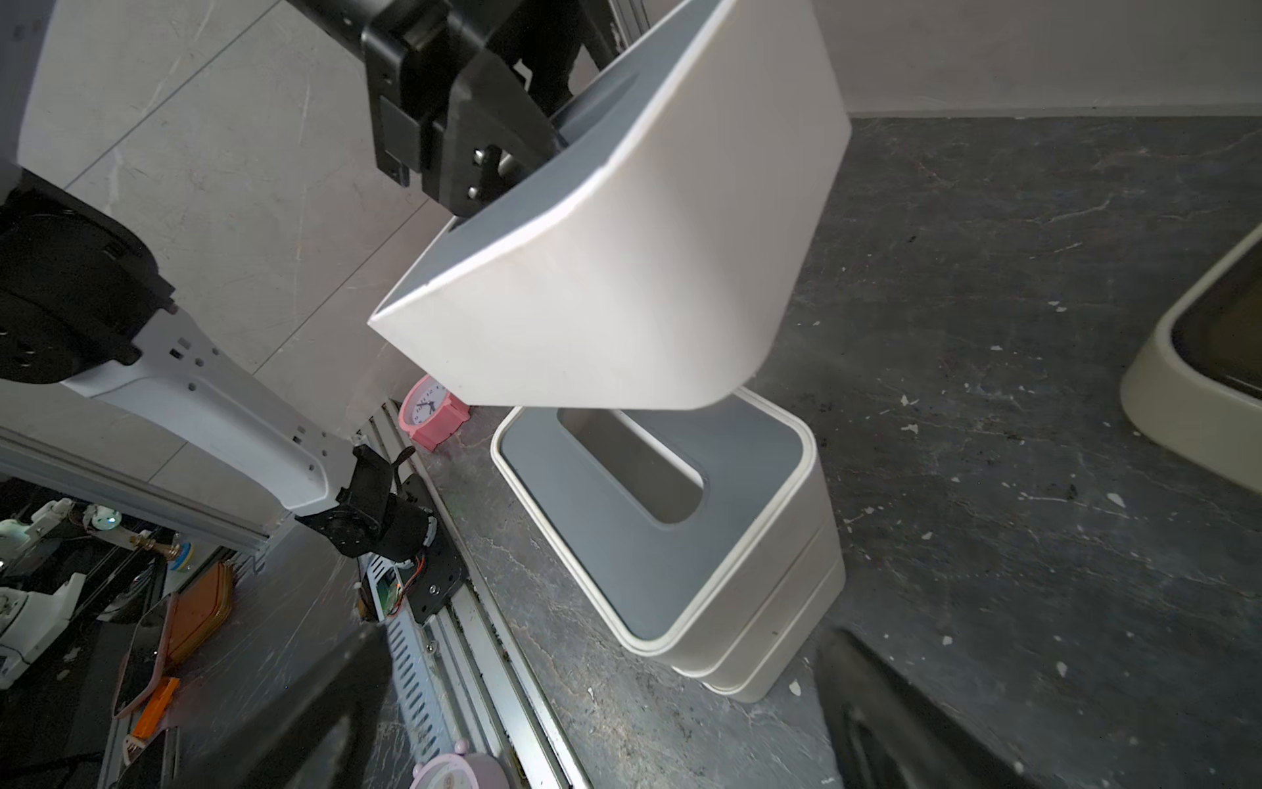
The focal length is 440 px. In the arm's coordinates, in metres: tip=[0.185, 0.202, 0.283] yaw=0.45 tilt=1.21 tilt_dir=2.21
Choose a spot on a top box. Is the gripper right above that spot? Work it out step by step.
Top box: pixel (638, 250)
Where the gripper would land: (800, 746)
Offset right in the image ≈ 0.028 m, ignoring height (the point only appears left of the landing spot because of the viewpoint)
Offset up in the image ≈ 0.058 m
Image right, in the arm's axes = (cos(yaw), sin(yaw)) = (cos(0.45), sin(0.45)) = (0.900, 0.435)
Image up, in the arm's axes = (-sin(yaw), cos(yaw)) = (-0.435, 0.900)
Move = offset right * image right + offset up * image up = 0.028 * (0.900, 0.435) + 0.058 * (-0.435, 0.900) = (0.000, 0.064) m
Goal = tip + move = (0.185, 0.202) + (0.000, 0.064) = (0.185, 0.266) m
Length of the move = sqrt(0.000^2 + 0.064^2) = 0.064 m
Lined up (within 0.02 m)? 0.064 >= 0.02, so no
